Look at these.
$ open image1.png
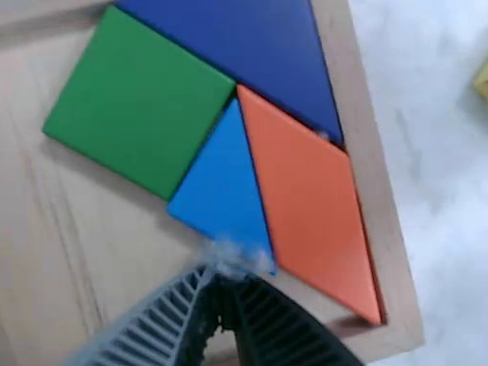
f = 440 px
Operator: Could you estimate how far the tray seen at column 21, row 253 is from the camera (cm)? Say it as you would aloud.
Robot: Eleven centimetres
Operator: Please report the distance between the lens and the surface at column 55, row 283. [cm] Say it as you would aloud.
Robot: Eleven centimetres
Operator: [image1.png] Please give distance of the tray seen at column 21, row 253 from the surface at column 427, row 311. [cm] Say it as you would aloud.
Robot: Eleven centimetres
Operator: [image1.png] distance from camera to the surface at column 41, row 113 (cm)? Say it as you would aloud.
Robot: Ten centimetres
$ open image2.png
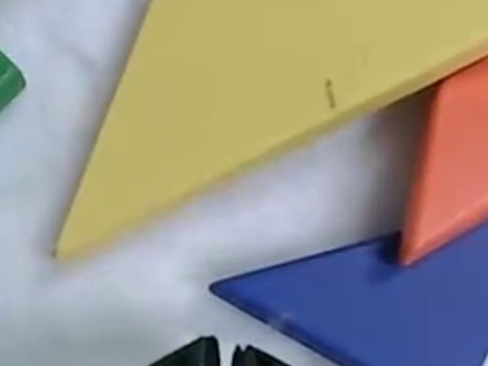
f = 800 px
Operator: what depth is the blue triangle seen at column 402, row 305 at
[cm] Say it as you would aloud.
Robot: Fourteen centimetres
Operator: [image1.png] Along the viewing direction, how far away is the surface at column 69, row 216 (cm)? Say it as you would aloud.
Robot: Eleven centimetres
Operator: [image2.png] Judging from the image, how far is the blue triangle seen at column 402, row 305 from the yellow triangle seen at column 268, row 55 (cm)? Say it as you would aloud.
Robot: Five centimetres
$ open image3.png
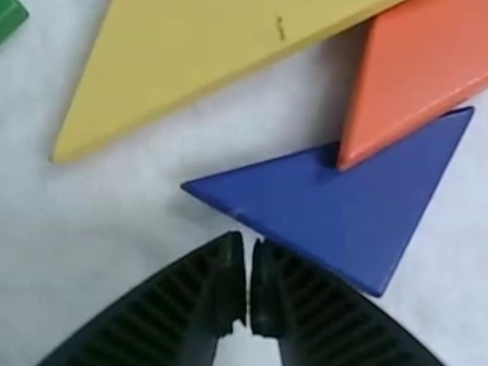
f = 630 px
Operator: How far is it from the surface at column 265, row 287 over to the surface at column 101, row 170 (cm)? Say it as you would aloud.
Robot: Five centimetres
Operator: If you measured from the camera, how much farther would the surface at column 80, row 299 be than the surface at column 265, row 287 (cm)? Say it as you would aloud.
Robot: Two centimetres
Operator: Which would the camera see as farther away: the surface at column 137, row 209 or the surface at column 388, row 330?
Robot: The surface at column 137, row 209
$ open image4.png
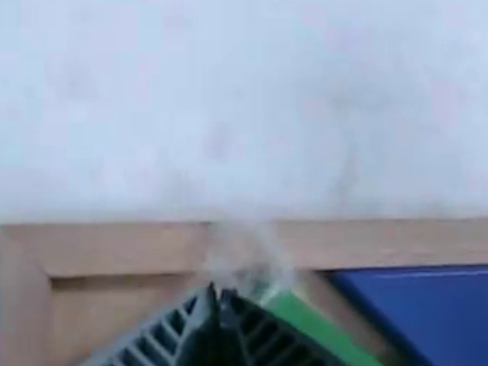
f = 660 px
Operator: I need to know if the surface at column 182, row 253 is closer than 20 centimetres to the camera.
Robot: Yes
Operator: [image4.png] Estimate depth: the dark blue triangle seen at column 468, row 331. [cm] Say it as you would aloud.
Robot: Thirteen centimetres
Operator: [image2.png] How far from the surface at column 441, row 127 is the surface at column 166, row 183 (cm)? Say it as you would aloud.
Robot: Five centimetres
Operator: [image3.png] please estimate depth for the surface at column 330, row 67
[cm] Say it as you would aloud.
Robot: Fourteen centimetres
